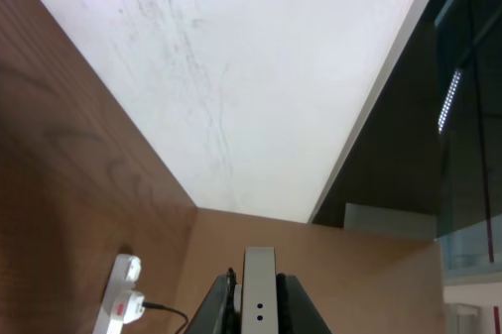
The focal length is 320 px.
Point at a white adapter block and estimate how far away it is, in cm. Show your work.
Pixel: (121, 310)
Edge pixels: (101, 303), (140, 315)
Size in pixels = sqrt((140 - 101)**2 + (315 - 303)**2) = 41 px
True size ~ 6.6 cm
Depth = focal length * true size / size in pixels = 320 * 6.6 / 41 = 51.5 cm
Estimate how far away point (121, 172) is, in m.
0.541
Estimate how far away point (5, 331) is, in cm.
34.4
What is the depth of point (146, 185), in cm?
64.3
